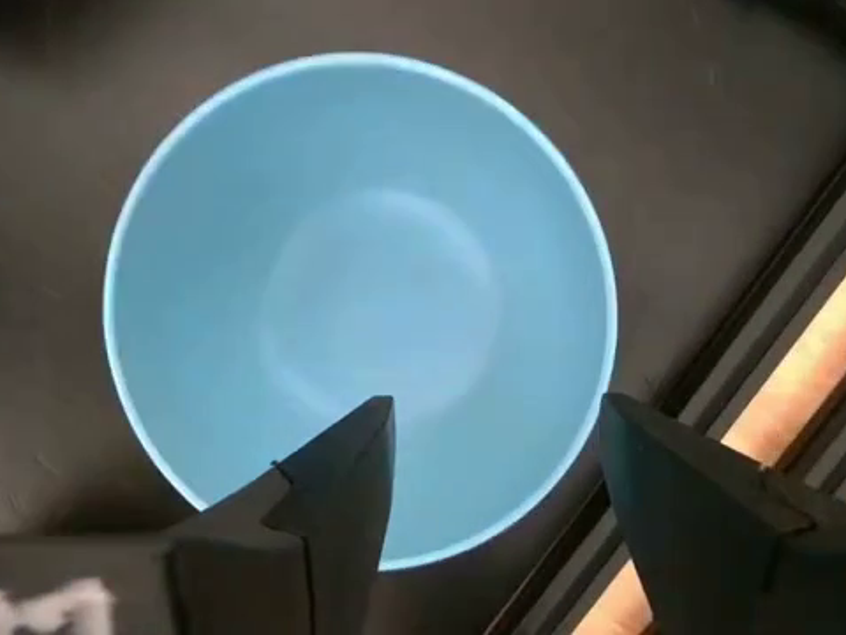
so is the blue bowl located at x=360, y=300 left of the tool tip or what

Yes

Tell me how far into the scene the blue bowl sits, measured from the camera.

Around 235 mm

